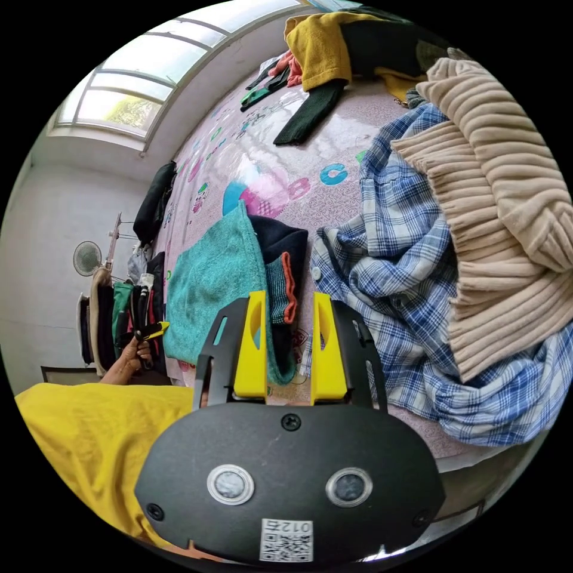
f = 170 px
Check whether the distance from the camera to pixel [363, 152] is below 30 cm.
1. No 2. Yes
2.
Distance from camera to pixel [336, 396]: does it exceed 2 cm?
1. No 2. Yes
2.
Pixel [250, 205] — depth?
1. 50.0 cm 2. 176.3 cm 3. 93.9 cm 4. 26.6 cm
4.
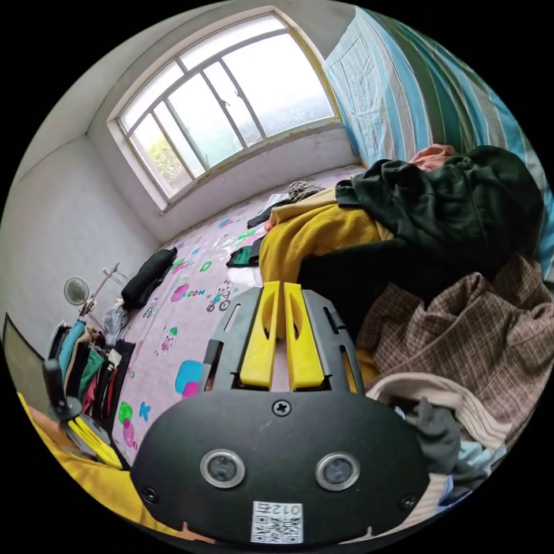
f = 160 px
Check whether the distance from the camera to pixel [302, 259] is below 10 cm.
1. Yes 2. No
2.
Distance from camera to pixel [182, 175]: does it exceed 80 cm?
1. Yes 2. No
1.
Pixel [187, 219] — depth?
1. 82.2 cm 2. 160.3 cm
2.
